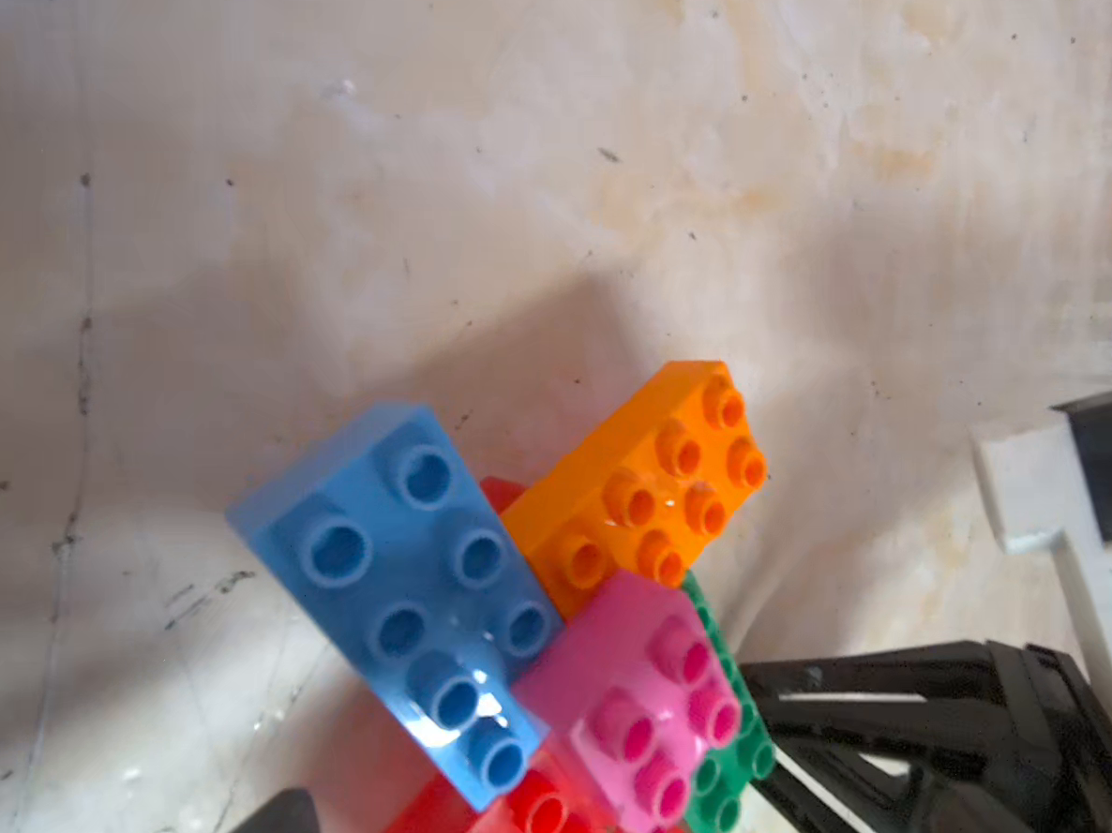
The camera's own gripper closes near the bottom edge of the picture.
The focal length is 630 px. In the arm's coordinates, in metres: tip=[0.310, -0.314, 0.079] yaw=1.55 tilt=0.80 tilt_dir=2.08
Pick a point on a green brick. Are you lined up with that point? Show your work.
Green brick: pixel (742, 764)
Spot straight below the gripper: (580, 792)
Error right in the picture ≈ 0.065 m
Error up in the picture ≈ -0.027 m (measured parallel to the ground, though from here the point appears above the landing spot)
Picture right, in the arm's axes = (cos(yaw), sin(yaw)) = (cos(1.55), sin(1.55)) = (0.021, 1.000)
Picture up, in the arm's axes = (-sin(yaw), cos(yaw)) = (-1.000, 0.021)
Move = error right · picture right + error up · picture up = 0.065 · (0.021, 1.000) + (-0.027) · (-1.000, 0.021) = (0.028, 0.064) m
Target = tip + move = (0.310, -0.314) + (0.028, 0.064) = (0.338, -0.250) m
Length of the move = √(0.028² + 0.064²) = 0.070 m
Lined up (within 0.02 m)? 0.070 ≥ 0.02, so no
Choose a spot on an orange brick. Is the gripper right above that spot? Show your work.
Orange brick: pixel (642, 494)
Spot straight below the gripper: (580, 792)
Error right in the picture ≈ 0.027 m
Error up in the picture ≈ 0.043 m
Picture right, in the arm's axes = (cos(yaw), sin(yaw)) = (cos(1.55), sin(1.55)) = (0.021, 1.000)
Picture up, in the arm's axes = (-sin(yaw), cos(yaw)) = (-1.000, 0.021)
Move = error right · picture right + error up · picture up = 0.027 · (0.021, 1.000) + 0.043 · (-1.000, 0.021) = (-0.042, 0.028) m
Target = tip + move = (0.310, -0.314) + (-0.042, 0.028) = (0.268, -0.286) m
Length of the move = √((-0.042)² + 0.028²) = 0.050 m
Lined up (within 0.02 m)? 0.050 ≥ 0.02, so no
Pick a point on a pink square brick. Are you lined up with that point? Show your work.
Pink square brick: pixel (629, 690)
Spot straight below the gripper: (580, 792)
Error right in the picture ≈ 0.008 m
Error up in the picture ≈ 0.015 m
Picture right, in the arm's axes = (cos(yaw), sin(yaw)) = (cos(1.55), sin(1.55)) = (0.021, 1.000)
Picture up, in the arm's axes = (-sin(yaw), cos(yaw)) = (-1.000, 0.021)
Move = error right · picture right + error up · picture up = 0.008 · (0.021, 1.000) + 0.015 · (-1.000, 0.021) = (-0.015, 0.008) m
Target = tip + move = (0.310, -0.314) + (-0.015, 0.008) = (0.295, -0.306) m
Length of the move = √((-0.015)² + 0.008²) = 0.017 m
Lined up (within 0.02 m)? 0.017 < 0.02, so yes
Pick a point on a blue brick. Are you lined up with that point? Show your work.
Blue brick: pixel (373, 529)
Spot straight below the gripper: (580, 792)
Error right in the picture ≈ -0.026 m
Error up in the picture ≈ 0.042 m
Picture right, in the arm's axes = (cos(yaw), sin(yaw)) = (cos(1.55), sin(1.55)) = (0.021, 1.000)
Picture up, in the arm's axes = (-sin(yaw), cos(yaw)) = (-1.000, 0.021)
Move = error right · picture right + error up · picture up = -0.026 · (0.021, 1.000) + 0.042 · (-1.000, 0.021) = (-0.043, -0.025) m
Target = tip + move = (0.310, -0.314) + (-0.043, -0.025) = (0.267, -0.339) m
Length of the move = √((-0.043)² + (-0.025)²) = 0.050 m
Lined up (within 0.02 m)? 0.050 ≥ 0.02, so no
